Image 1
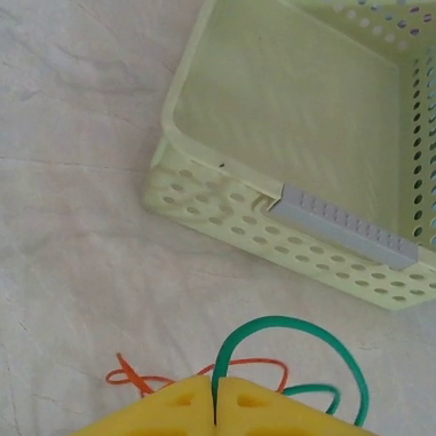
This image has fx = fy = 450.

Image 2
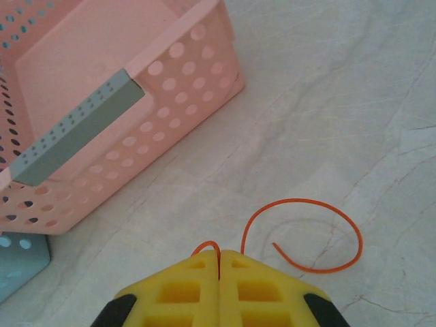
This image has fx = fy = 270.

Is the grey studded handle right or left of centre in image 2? Left.
